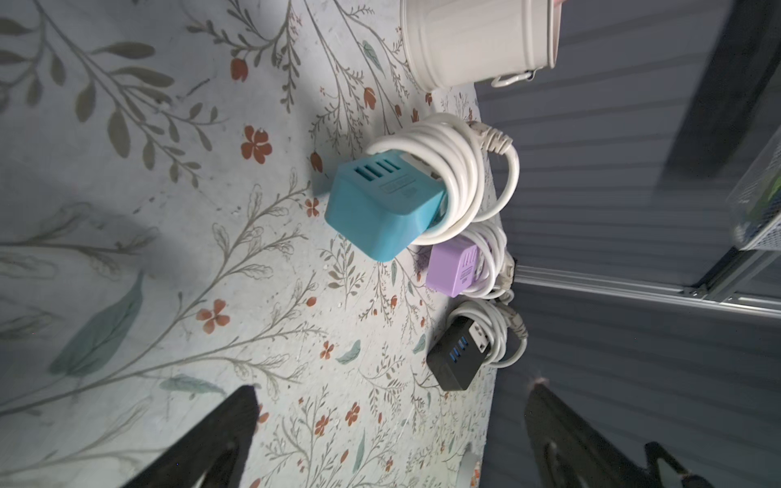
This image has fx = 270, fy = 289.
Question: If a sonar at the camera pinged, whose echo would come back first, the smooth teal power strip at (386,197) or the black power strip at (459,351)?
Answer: The smooth teal power strip

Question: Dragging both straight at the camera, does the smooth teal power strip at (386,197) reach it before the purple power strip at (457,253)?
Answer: Yes

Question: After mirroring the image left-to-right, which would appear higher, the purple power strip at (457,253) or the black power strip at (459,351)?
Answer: The purple power strip

